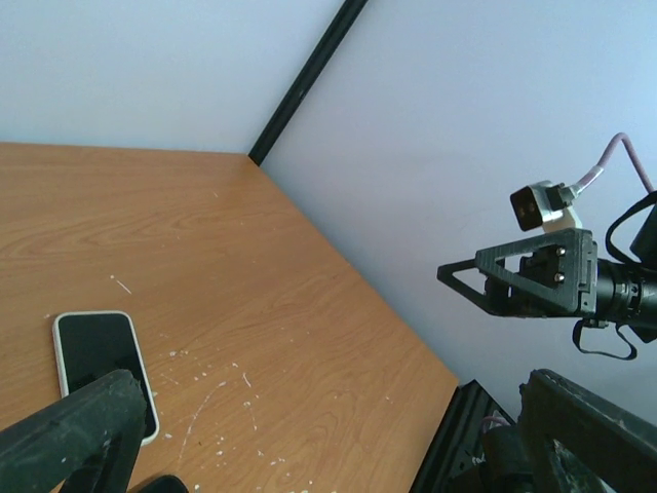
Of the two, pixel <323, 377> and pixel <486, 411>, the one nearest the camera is pixel <323, 377>.
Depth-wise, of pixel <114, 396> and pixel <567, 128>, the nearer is pixel <114, 396>.
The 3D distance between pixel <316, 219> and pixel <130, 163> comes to 16.8 inches.
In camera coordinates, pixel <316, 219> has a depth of 37.9 inches.
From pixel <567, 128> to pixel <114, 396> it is 31.3 inches.
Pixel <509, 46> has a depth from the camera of 28.0 inches.
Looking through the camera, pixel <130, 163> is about 26.7 inches away.
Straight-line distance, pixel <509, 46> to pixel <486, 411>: 26.8 inches.
